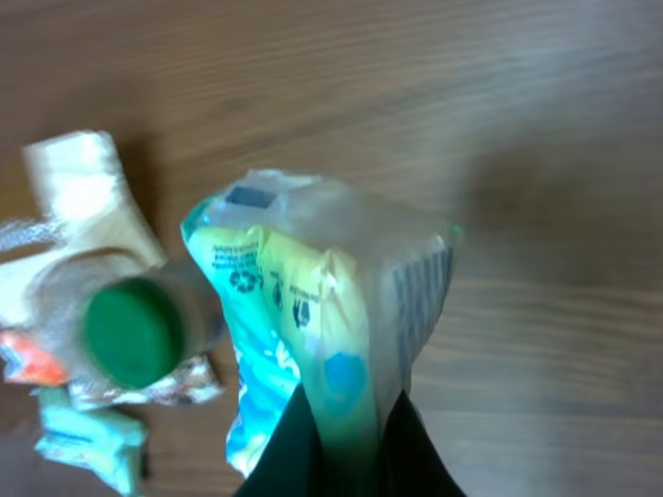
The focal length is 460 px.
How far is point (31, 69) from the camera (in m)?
0.35
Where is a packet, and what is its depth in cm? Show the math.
Position in the image: (93, 440)
Endpoints: (41, 419), (141, 463)
Apparent span = sqrt((141 - 41)**2 + (463 - 419)**2) = 109 px
Physical span ~ 10.1 cm
Distance from the camera = focal length * physical span / apparent span = 460 * 10.1 / 109 = 42.6 cm
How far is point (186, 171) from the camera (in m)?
0.32
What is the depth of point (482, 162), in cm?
25.0
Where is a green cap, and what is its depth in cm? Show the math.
Position in the image: (134, 330)
Endpoints: (107, 288), (159, 378)
Apparent span = sqrt((159 - 107)**2 + (378 - 288)**2) = 104 px
Physical span ~ 5.9 cm
Distance from the camera = focal length * physical span / apparent span = 460 * 5.9 / 104 = 26.1 cm
